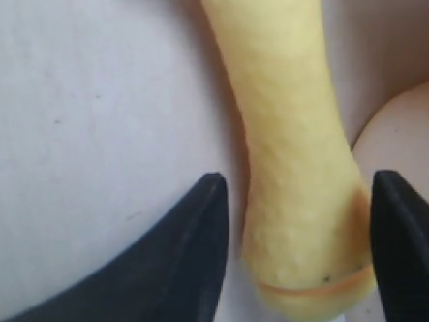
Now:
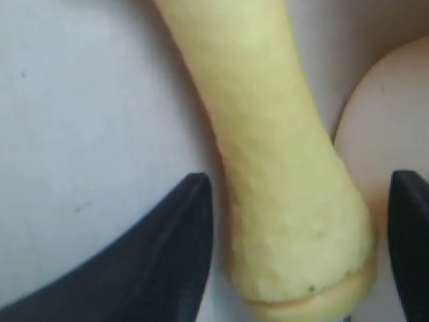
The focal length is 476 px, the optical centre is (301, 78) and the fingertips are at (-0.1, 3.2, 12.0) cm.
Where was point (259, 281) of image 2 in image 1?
[279, 270]
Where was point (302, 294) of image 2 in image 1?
[318, 284]
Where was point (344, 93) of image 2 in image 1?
[358, 126]
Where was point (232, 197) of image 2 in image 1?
[258, 191]
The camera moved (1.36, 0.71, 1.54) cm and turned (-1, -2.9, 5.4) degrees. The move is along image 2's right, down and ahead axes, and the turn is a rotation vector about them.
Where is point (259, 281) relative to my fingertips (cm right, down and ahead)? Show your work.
In image 1: (279, 270)
Lens distortion: small
Corrected for the turn = (279, 270) rotated by (1, 2.9, -5.4) degrees = (321, 260)
Shift in x = 321 - 259 = 62 px
Pixels from centre = 321 - 301 = 20 px
Depth = (focal length × move right - pixels from centre × move ahead) / shift = (476 × 1.36 - 20 × 1.54) / 62 = (647.36 - 30.8) / 62 = 616.56 / 62 = 9.9 cm
Right of the camera = (x - centre x) × depth / focal length = (259 - 301) × 9.9 / 476 = -0.9 cm
Down from the camera = (y - centre y) × depth / focal length = (281 - 78) × 9.9 / 476 = 4.2 cm
From the fingertips = (right, down, depth) - fingertips = (-0.9, 4.2, 9.9) - (-0.1, 3.2, 12.0) = (-0.8, 1.0, -2.1) cm
Between the fingers? yes
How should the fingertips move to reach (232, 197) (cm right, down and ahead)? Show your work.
In image 1: (258, 191)
Lens distortion: small
Corrected for the turn = (258, 191) rotated by (1, 2.9, -5.4) degrees = (293, 184)
Shift in x = 293 - 232 = 61 px
Pixels from centre = 293 - 301 = -8 px
Depth = (focal length × move right - pixels from centre × move ahead) / shift = (476 × 1.36 - (-8) × 1.54) / 61 = (647.36 - (-12.32)) / 61 = 659.68 / 61 = 10.8 cm
Right of the camera = (x - centre x) × depth / focal length = (232 - 301) × 10.8 / 476 = -1.6 cm
Down from the camera = (y - centre y) × depth / focal length = (197 - 78) × 10.8 / 476 = 2.7 cm
From the fingertips = (right, down, depth) - fingertips = (-1.6, 2.7, 10.8) - (-0.1, 3.2, 12.0) = (-1.5, -0.5, -1.2) cm
Between the fingers? yes
